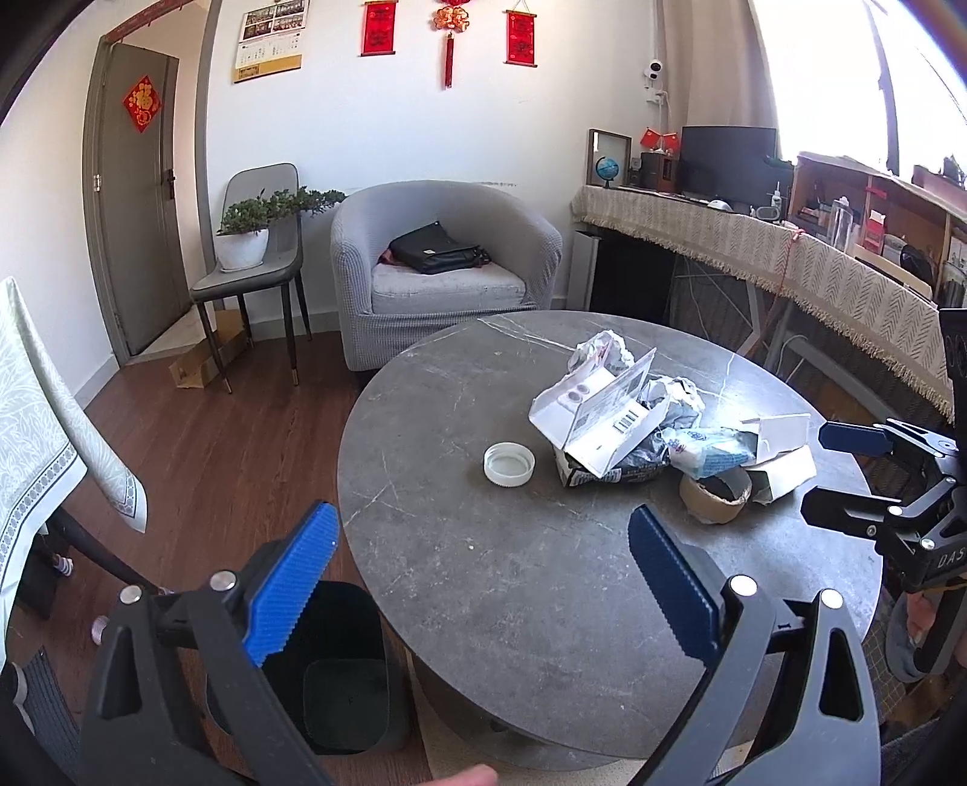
### With left and right reversed by mistake, which of the white jar lid at (508, 462) or the potted plant at (243, 236) would be picked as 'the one on the left'?
The white jar lid

### To tow the dark bin at (337, 675) further from the centre of the photo, which side of it should the rope be tied to, right or left?
Left

### If the potted plant at (243, 236) were pushed to the left in the image, would it end up nearer the photo's centre?
No

